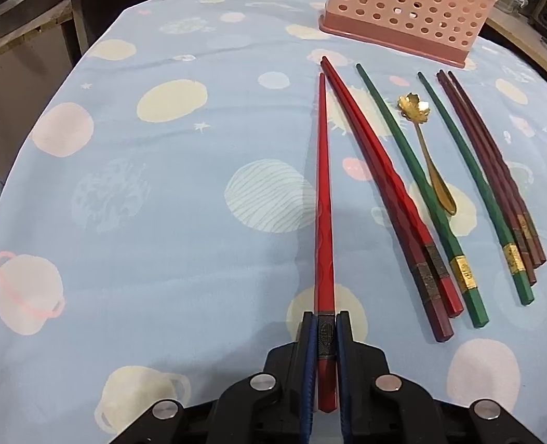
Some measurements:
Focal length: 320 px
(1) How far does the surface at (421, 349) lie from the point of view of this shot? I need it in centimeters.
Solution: 12.4cm
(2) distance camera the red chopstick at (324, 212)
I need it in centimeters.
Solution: 15.8cm
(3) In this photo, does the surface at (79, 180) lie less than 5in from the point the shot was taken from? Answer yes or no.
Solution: no
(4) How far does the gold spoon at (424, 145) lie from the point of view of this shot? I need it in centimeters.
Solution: 20.5cm
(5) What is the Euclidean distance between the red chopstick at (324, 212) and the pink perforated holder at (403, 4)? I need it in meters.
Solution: 0.271m
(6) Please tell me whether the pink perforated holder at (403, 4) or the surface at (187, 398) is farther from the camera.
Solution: the pink perforated holder at (403, 4)
